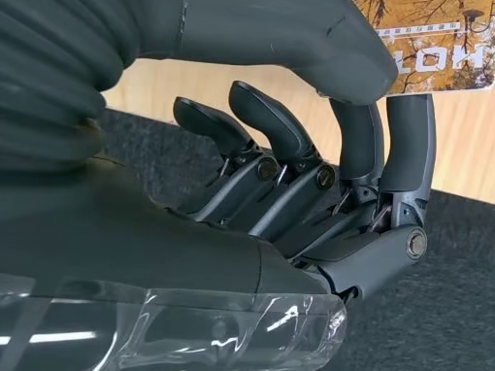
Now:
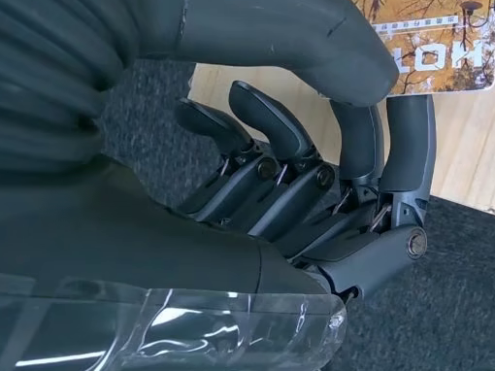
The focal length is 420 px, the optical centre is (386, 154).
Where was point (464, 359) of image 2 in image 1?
[367, 321]
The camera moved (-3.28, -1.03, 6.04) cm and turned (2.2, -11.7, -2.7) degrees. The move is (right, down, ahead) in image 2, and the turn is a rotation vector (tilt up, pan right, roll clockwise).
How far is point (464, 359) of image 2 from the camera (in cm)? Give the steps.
Same point in image 1: (367, 321)
Lens distortion: small
Without the rotation = (367, 321) rotated by (-2.2, 11.7, 2.7) degrees = (445, 343)
Shift in x = 445 - 464 = -19 px
Pixels from centre = 445 - 386 = 59 px
Depth = (focal length * move right - pixels from centre * move ahead) / shift = (420 * (-3.28) - 59 * 6.04) / (-19) = (-1377.6 - 356.36) / (-19) = -1733.96 / (-19) = 91.3 cm
